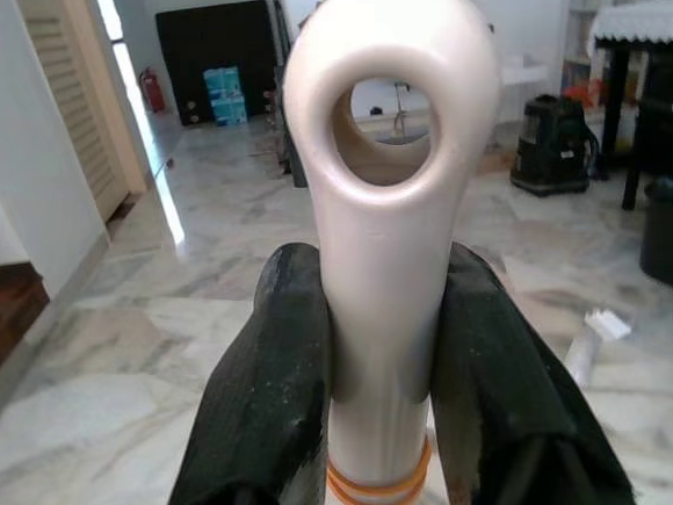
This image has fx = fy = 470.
- Report the point-to-point distance between the pale broom handle located at <385, 197> and pixel <346, 225>. Give it in meters. Reply in plain English.
- About 0.007 m apart.
- does pixel <144, 471> sit closer to the lens than pixel <341, 225> does
Yes or no?
- no
- Find out if the pale broom handle located at <385, 197> is farther than 0.08 m from the camera
Yes or no?
- no
- Could you work out the distance between pixel <341, 225> and pixel <144, 471> (meters)? Reply in plain English.
- About 1.108 m.
- How far is pixel <66, 468> from me, looking through this camera (meters)? Reply in plain English.
- It's roughly 1.023 m from the lens.
